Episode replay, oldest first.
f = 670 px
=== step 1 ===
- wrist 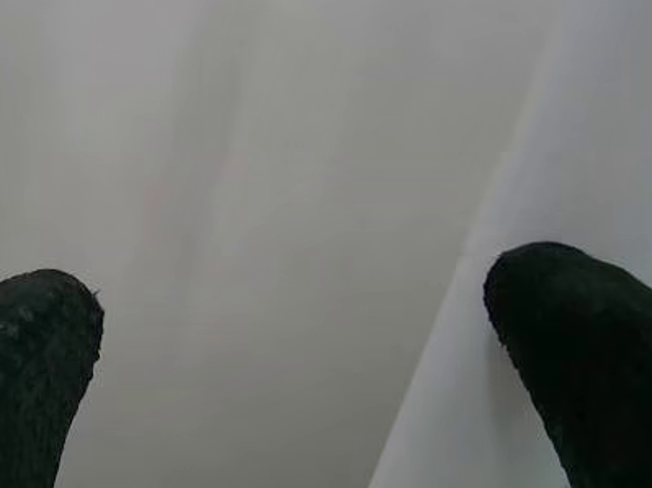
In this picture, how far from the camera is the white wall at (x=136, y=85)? 37.5 cm
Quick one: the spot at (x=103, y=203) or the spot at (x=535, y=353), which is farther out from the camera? The spot at (x=103, y=203)
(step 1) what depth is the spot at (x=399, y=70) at 36.4 cm
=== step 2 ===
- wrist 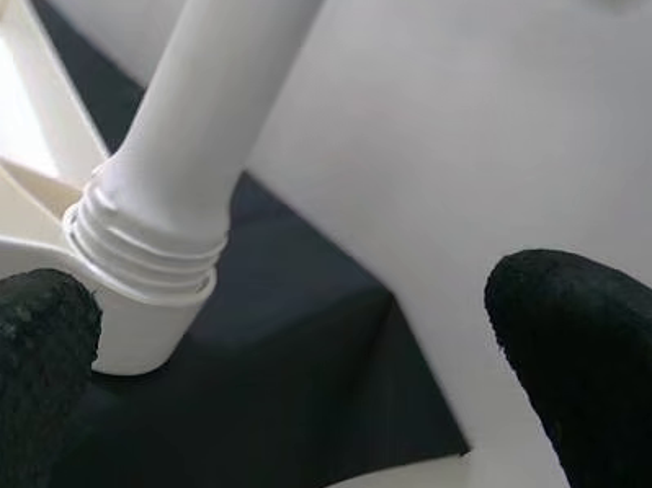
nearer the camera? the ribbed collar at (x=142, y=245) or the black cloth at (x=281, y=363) The ribbed collar
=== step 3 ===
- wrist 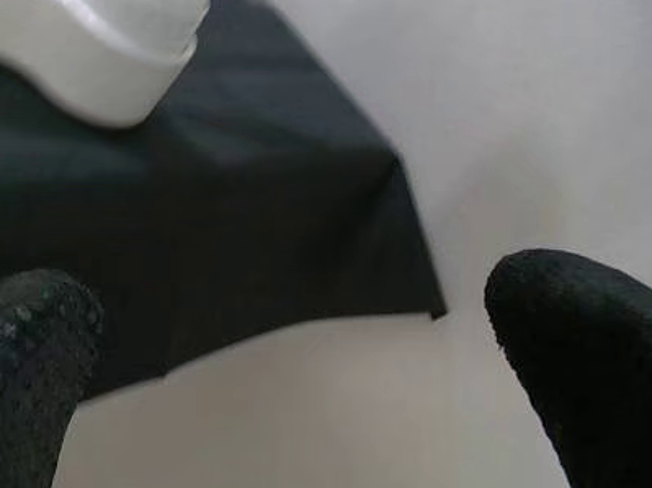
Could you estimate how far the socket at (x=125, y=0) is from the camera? 26.7 cm
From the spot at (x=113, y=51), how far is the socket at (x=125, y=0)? 2.1 cm
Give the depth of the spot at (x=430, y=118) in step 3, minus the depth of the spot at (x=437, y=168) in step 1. 9.5 cm
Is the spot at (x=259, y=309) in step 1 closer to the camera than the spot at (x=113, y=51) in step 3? No
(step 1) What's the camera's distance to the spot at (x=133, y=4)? 36.2 cm
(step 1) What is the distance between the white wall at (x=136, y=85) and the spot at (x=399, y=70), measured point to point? 14.9 cm
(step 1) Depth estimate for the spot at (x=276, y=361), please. 40.6 cm
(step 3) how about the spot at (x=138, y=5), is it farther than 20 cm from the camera Yes
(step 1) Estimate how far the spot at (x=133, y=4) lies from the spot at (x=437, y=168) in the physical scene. 19.3 cm
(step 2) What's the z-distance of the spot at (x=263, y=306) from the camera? 36.8 cm
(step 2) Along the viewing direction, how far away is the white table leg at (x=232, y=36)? 22.9 cm
